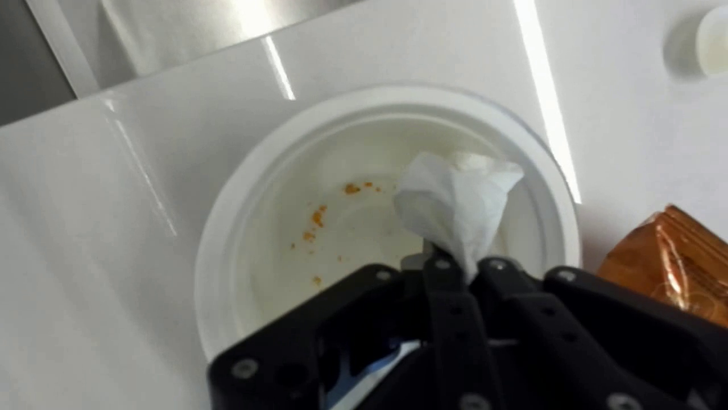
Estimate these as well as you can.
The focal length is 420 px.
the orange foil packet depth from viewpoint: 17cm
